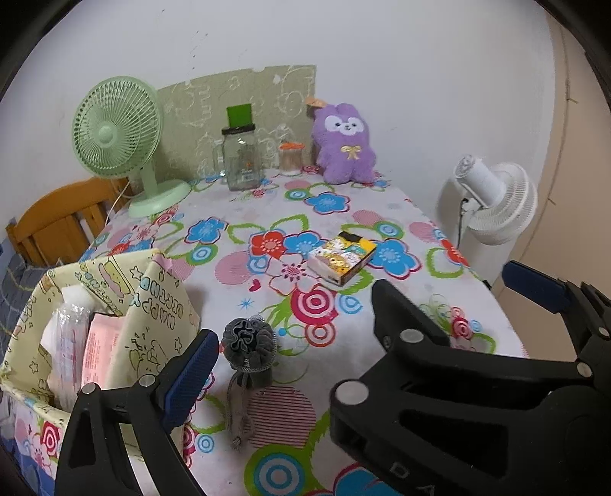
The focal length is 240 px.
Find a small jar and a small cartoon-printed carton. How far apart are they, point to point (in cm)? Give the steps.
Small jar: at (290, 158), depth ≈ 50.1 cm
Small cartoon-printed carton: at (341, 258), depth ≈ 26.4 cm
Gap in the image plane ≈ 25.3 cm
Depth gap = 50.1 − 26.4 = 23.7 cm
Straight-line distance = √(gap in the image plane² + depth gap²) = √(25.3² + 23.7²) = 34.7 cm
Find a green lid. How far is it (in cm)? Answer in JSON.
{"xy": [240, 116], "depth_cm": 38.2}
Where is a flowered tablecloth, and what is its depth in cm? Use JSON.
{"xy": [344, 213], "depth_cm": 38.7}
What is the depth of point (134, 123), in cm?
27.2
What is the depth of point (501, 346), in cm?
18.4
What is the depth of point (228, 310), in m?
0.240
